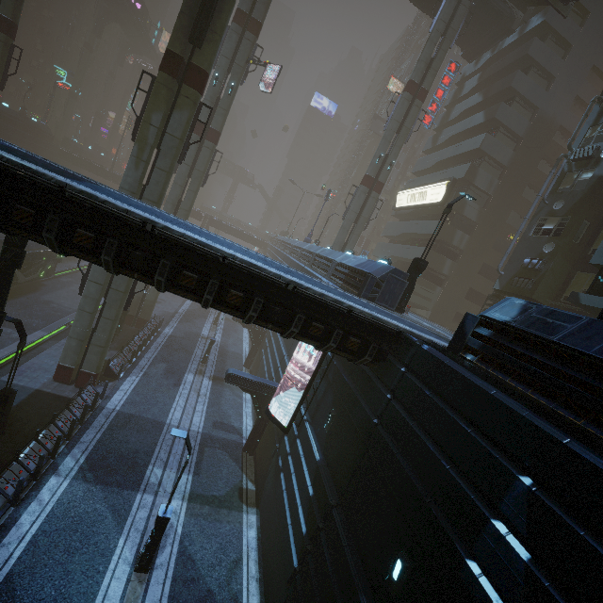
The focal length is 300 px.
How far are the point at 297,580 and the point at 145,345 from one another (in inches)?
845

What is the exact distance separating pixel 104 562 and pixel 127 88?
95.2 m

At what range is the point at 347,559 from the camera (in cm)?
827

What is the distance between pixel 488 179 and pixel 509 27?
1425 centimetres

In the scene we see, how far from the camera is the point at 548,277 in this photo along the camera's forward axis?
18.0 m

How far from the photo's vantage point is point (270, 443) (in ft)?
55.9

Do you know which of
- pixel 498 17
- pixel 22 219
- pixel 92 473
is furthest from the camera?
pixel 498 17

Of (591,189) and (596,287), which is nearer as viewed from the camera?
(596,287)

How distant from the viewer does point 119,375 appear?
66.5ft

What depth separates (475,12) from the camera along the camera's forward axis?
2970 cm

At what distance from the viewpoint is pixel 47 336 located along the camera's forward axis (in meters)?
22.9

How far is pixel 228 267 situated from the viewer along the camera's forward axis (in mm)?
8156

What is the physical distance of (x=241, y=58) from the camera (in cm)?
2473

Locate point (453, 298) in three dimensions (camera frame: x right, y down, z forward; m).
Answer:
(16.54, -0.36, 32.78)

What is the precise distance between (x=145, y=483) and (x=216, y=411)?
7.70 m

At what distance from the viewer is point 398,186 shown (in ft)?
185

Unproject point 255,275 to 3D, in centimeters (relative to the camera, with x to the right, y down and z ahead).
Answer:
(-127, -72, 836)

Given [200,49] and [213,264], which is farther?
[200,49]

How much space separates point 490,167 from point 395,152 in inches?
405

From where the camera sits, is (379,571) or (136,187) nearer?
(379,571)

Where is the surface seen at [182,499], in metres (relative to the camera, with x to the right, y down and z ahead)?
(-5.65, 9.40, 14.30)

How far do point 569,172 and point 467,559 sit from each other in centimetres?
2327

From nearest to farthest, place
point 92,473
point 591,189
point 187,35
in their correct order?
point 92,473, point 187,35, point 591,189
